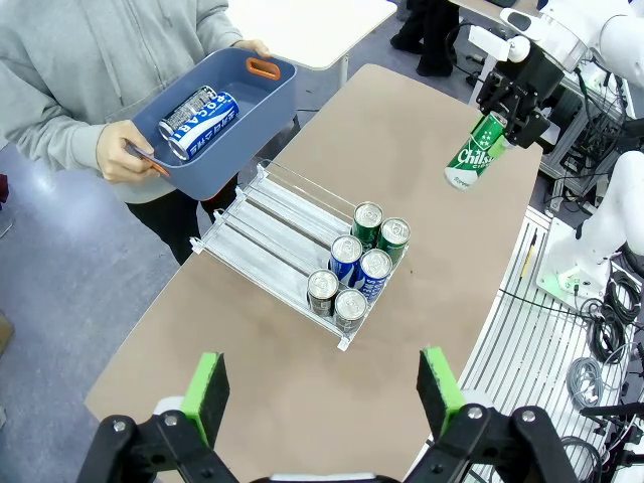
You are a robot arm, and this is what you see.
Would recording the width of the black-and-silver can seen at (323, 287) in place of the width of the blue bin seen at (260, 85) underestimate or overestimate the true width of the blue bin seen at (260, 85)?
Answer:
Underestimate.
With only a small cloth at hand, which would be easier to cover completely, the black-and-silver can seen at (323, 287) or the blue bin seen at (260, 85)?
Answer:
The black-and-silver can.
